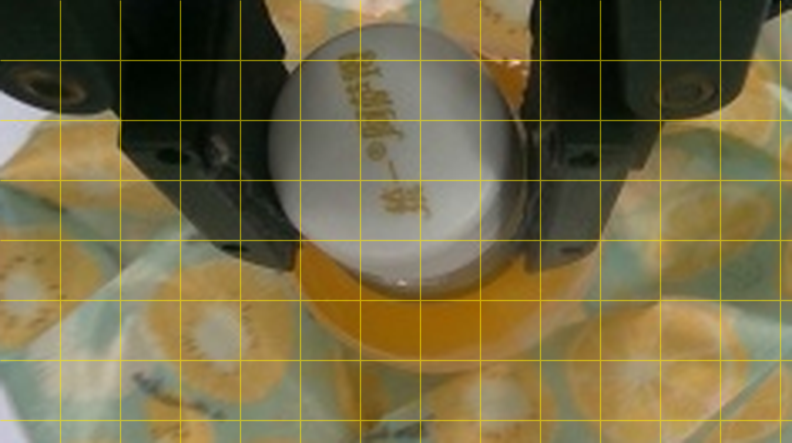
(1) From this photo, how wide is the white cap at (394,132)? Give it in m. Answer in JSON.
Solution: {"result_m": 0.030}
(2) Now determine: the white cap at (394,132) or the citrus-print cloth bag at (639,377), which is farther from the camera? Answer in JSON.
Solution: {"result": "citrus-print cloth bag"}
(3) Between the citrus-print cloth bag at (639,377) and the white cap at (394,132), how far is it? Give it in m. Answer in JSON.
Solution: {"result_m": 0.121}
